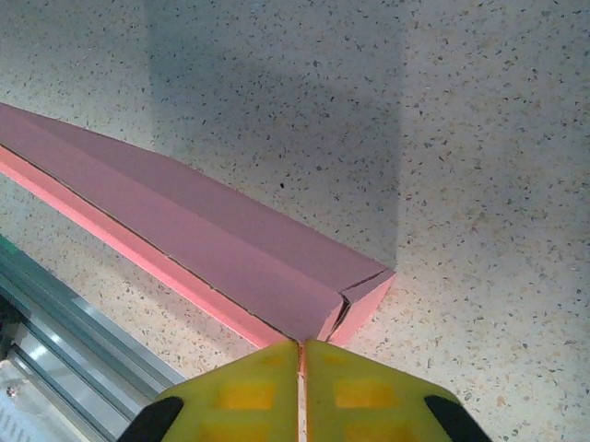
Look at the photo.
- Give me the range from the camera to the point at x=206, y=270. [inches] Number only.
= 4.6
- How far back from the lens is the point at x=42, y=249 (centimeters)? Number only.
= 34.4
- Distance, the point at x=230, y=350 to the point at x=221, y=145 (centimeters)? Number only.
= 15.4
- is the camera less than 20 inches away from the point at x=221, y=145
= yes
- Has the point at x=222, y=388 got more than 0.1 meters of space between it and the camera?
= no
